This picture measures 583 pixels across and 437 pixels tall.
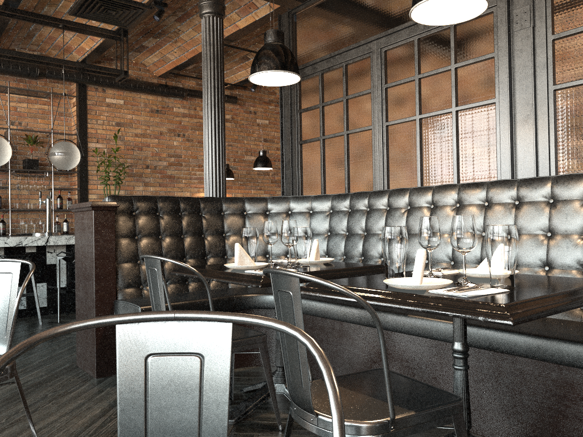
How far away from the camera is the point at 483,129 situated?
338cm

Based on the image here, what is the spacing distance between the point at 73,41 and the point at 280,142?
158 inches

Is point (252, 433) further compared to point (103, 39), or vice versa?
point (103, 39)

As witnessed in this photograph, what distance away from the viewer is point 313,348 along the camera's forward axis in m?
0.67

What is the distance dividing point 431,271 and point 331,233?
1.82 metres

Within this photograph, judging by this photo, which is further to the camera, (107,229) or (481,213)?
(107,229)

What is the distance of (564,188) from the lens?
8.33ft

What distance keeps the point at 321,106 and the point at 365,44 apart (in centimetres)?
70

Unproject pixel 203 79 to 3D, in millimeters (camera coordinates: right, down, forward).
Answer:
(-793, -1251, 4554)

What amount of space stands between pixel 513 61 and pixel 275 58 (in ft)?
5.25

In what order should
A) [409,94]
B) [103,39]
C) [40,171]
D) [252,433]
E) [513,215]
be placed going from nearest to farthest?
[252,433], [513,215], [409,94], [103,39], [40,171]

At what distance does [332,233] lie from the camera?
12.5 ft

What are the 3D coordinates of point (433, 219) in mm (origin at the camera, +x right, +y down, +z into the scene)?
(555, 3, 1974)

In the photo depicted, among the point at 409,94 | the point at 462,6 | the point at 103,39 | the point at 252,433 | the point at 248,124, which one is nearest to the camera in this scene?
the point at 462,6

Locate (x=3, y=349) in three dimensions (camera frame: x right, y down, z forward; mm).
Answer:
(-1213, 549, 2123)

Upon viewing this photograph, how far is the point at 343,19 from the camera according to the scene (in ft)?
14.5

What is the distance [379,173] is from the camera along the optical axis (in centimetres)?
406

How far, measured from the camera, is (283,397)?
2.86 metres

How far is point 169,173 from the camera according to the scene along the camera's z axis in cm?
856

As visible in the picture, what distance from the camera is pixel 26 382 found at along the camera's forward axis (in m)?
3.23

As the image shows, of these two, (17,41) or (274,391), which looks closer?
(274,391)

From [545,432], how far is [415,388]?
2.94 feet

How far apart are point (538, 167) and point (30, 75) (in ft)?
21.9
